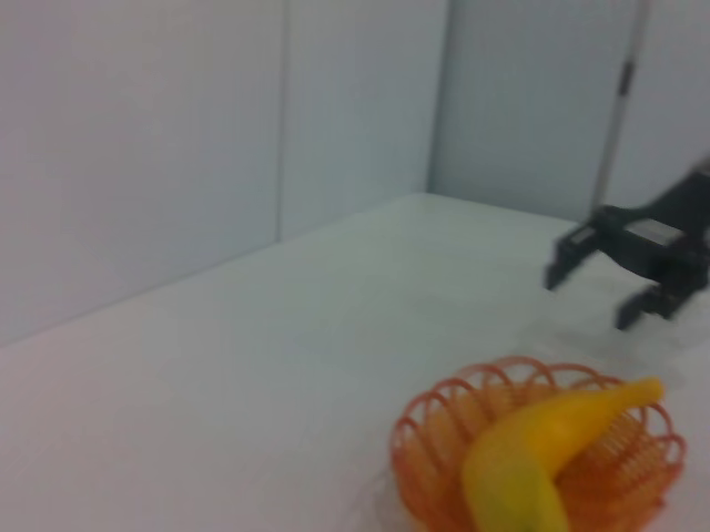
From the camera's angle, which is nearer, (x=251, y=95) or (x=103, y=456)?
(x=103, y=456)

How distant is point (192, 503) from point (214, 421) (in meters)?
0.075

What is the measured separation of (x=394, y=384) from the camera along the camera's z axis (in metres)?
0.475

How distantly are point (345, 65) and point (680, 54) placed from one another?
41.5 centimetres

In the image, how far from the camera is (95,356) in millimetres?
490

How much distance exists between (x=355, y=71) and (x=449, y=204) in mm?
267

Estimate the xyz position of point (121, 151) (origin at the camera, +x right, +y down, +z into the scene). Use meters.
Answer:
(-0.179, -0.094, 0.539)

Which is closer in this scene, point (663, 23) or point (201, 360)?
point (201, 360)

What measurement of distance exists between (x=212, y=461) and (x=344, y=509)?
0.271 feet

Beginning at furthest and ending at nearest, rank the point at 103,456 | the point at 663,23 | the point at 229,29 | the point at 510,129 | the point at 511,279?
the point at 510,129
the point at 663,23
the point at 511,279
the point at 229,29
the point at 103,456

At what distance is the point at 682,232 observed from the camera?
1.644ft

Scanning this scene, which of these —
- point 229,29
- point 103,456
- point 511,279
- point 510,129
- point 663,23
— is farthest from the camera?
point 510,129

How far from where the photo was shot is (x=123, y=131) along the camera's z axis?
53.5 cm

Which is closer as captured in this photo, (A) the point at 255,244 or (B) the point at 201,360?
(B) the point at 201,360

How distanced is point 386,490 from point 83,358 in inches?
9.72

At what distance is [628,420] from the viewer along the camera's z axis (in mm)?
385

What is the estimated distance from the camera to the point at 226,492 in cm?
35.8

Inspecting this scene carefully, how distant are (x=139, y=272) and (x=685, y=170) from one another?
683mm

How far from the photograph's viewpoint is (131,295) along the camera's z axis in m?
0.591

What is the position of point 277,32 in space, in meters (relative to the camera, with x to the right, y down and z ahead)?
(-0.067, -0.229, 0.657)

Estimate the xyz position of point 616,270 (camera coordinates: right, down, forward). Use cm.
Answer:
(29.0, 0.2, 73.6)

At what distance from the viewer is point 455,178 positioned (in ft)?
3.391

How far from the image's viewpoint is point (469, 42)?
37.92 inches
